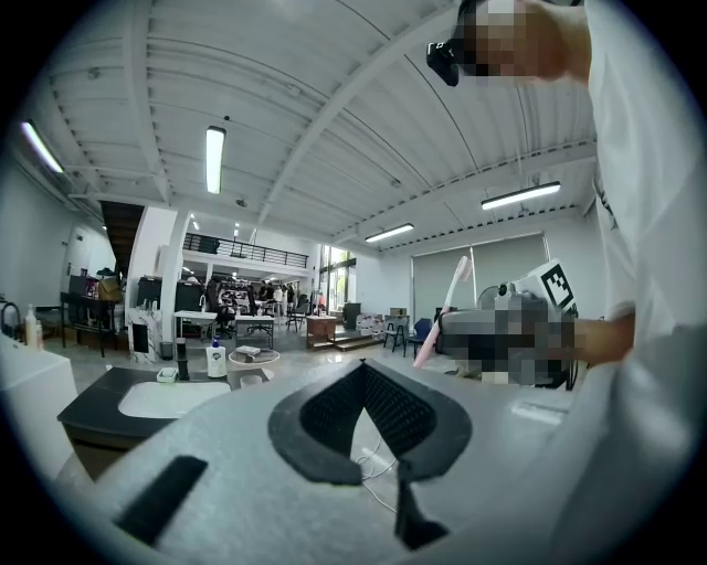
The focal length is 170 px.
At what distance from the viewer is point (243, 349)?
70.55 inches

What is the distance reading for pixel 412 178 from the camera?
2069mm

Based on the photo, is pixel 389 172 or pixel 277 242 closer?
pixel 389 172

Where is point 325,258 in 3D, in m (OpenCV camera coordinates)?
(-1.036, -0.750, 5.500)

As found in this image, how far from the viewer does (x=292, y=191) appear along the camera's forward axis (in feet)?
7.953

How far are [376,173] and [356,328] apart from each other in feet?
14.266

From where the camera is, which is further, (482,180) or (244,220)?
(244,220)

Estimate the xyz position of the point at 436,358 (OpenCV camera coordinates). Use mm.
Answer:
(1662, 1595, 3066)

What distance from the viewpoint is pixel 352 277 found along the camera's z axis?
5.449 meters

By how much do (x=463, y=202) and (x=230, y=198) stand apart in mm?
4182

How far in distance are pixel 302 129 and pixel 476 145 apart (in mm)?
1937

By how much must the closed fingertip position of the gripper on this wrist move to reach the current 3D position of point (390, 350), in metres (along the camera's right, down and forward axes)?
(0.811, 1.611, 3.663)

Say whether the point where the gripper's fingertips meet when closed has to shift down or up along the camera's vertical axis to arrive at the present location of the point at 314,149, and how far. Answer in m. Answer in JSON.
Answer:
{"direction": "up", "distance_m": 1.606}

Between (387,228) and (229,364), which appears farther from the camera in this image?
(387,228)

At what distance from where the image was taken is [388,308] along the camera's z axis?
5.077m

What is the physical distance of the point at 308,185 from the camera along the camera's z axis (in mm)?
2314

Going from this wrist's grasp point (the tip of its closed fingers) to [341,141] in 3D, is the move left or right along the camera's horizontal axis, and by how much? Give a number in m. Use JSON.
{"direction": "left", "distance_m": 0.167}

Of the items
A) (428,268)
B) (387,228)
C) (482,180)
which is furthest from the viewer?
(428,268)

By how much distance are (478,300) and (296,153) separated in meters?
4.352

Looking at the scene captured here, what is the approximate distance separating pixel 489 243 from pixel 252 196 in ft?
16.784

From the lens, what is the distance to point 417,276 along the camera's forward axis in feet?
15.290

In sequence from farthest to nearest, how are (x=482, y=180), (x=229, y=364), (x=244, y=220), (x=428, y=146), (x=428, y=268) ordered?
(x=428, y=268)
(x=244, y=220)
(x=229, y=364)
(x=482, y=180)
(x=428, y=146)

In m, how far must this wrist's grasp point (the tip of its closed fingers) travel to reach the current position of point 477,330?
0.149

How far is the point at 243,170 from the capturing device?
1833 mm

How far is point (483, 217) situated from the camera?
288.6cm

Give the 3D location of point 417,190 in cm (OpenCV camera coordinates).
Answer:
(94.5, -141.7, 232.6)

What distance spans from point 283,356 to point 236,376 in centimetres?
259.7
